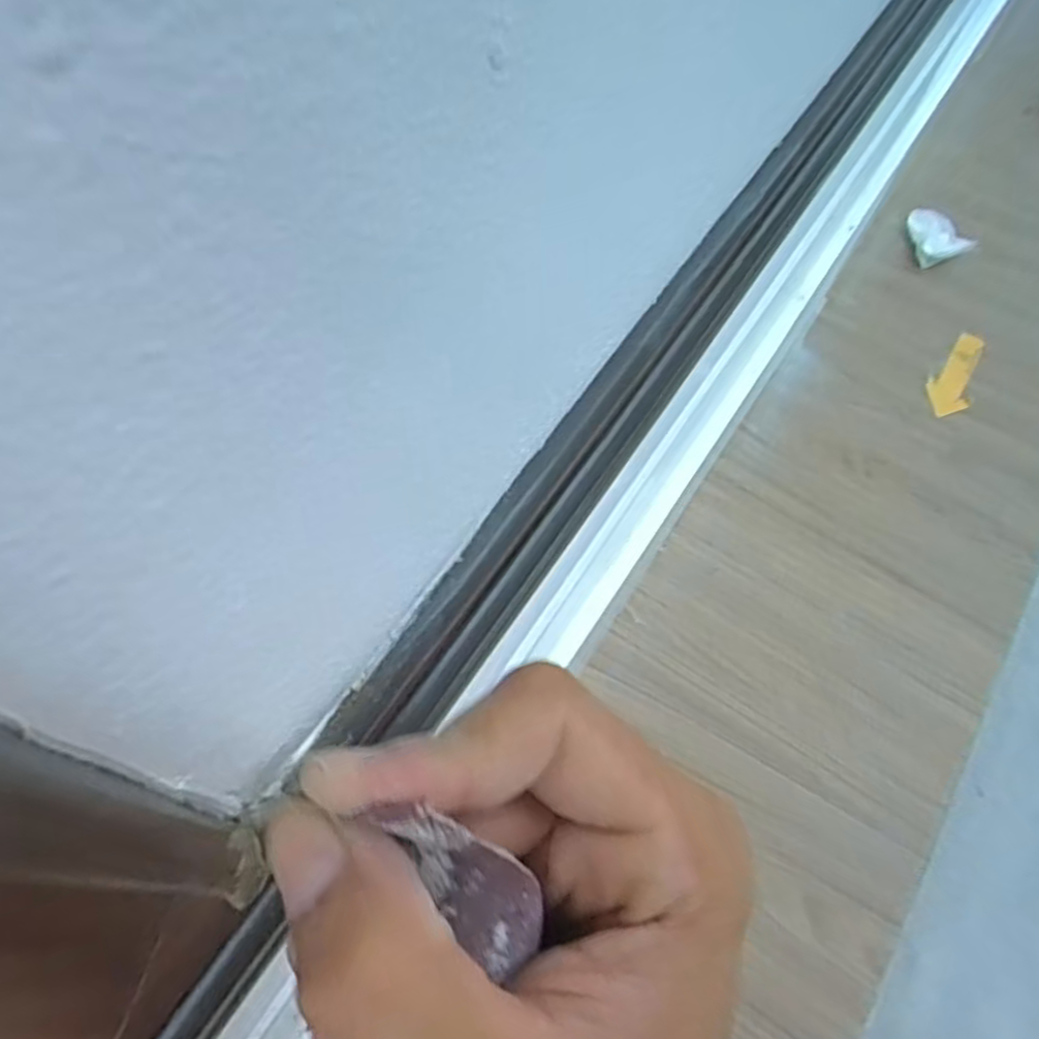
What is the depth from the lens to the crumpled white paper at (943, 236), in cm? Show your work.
Edges: (916, 265), (975, 241)
Real span across the line of sight ≈ 6.9 cm
Span in the image = √((975 − 916)² + (265 − 241)²) = 64 px
Focal length ≈ 770 px
Depth = focal length × real span / span in the image = 770 × 6.9 / 64 = 83.0 cm
